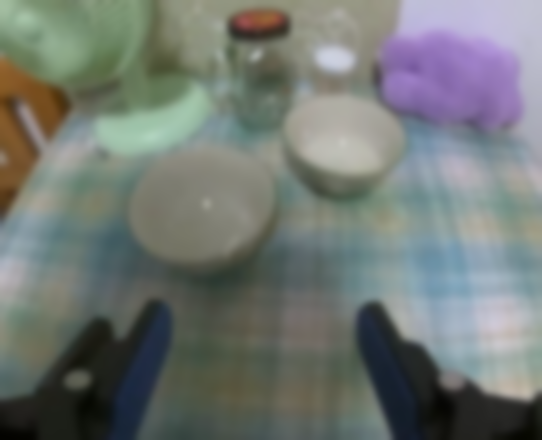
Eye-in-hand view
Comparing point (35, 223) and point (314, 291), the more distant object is point (35, 223).
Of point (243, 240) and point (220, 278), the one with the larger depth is point (220, 278).
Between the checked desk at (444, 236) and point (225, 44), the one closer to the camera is the checked desk at (444, 236).
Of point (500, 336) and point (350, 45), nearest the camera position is point (500, 336).
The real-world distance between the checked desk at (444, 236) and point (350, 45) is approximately 307 mm.
